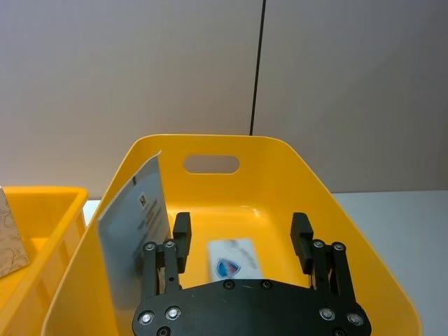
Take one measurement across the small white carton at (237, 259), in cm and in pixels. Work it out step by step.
Real size ~ 5.4 cm
Edge pixels: (209, 261), (257, 258)
Size in the image = sqrt((257 - 209)**2 + (261 - 258)**2) = 48 px
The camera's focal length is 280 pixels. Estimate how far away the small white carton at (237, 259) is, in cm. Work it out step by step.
Depth = focal length * real size / size in the image = 280 * 5.4 / 48 = 31.5 cm
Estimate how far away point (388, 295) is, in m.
0.17
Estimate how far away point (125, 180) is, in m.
0.29
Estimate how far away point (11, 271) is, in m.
0.29
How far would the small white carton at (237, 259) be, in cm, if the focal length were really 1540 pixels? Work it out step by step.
Depth = focal length * real size / size in the image = 1540 * 5.4 / 48 = 173.2 cm
